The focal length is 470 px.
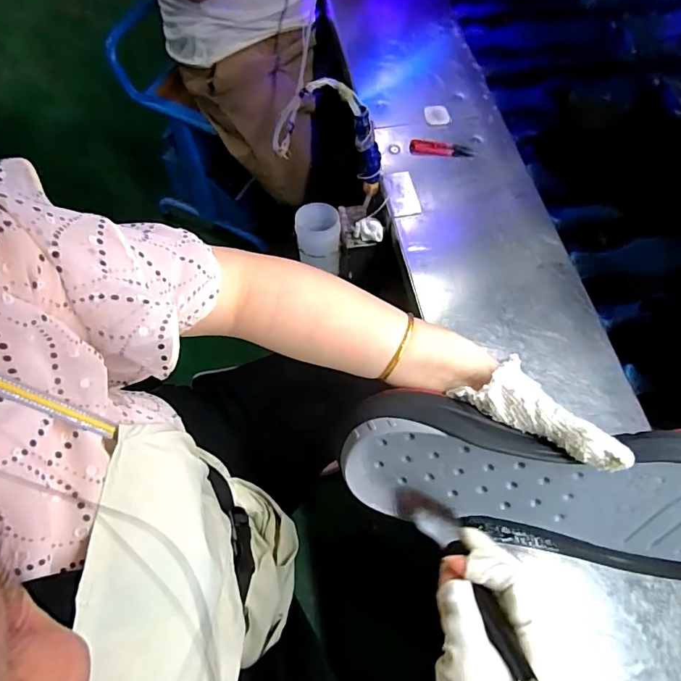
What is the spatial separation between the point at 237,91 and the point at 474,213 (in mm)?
572

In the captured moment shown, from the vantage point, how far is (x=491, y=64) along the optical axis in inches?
37.06

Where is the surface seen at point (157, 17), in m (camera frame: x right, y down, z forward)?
(-0.395, -0.696, 1.019)

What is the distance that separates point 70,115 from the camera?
1813 millimetres

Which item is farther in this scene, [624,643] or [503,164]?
[503,164]

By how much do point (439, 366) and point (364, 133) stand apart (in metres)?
0.395

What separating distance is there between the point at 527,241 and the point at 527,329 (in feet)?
0.508

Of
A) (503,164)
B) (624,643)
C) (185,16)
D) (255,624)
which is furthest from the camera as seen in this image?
(185,16)

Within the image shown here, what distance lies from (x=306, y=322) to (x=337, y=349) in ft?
0.117

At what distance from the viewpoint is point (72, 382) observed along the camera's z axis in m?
0.249

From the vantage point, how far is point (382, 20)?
1068 mm

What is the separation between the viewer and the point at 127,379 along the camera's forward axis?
12.06 inches

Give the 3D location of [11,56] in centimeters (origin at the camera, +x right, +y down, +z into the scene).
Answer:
(-121.7, -105.2, 174.8)

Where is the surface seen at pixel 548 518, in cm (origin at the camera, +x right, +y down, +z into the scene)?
(16.8, 14.4, 37.7)

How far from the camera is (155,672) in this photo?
0.236m

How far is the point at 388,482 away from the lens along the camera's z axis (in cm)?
40.0

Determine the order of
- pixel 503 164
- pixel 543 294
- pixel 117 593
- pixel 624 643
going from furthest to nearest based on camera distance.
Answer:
pixel 503 164, pixel 543 294, pixel 624 643, pixel 117 593

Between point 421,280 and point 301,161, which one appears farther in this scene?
point 301,161

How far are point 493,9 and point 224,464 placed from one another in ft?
3.512

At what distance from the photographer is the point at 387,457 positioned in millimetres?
390

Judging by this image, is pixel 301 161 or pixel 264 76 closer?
pixel 264 76

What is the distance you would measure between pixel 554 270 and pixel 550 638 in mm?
453

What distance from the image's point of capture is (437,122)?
79.9 cm
